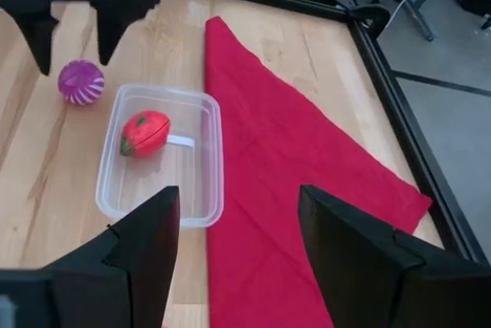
- does the tool need to go right to center on the red cloth @ x=289, y=150
Reply YES or NO.
- YES
- The large red fruit @ x=144, y=133 on the left side of the tool? Reply YES or NO.
- YES
- does the gripper need to shift right to line up with the ball @ x=82, y=77
Reply YES or NO.
- NO
- How much does the wrist need to advance for the fingertips to be even with the red cloth @ x=289, y=150? Measure in cm. Tell me briefly.
- 33.0 cm forward.
- If the hand keeps moving straight where it points, how far until the fingertips are level with the ball @ x=82, y=77? Measure in cm. Tell me briefly.
- 30.2 cm ahead.
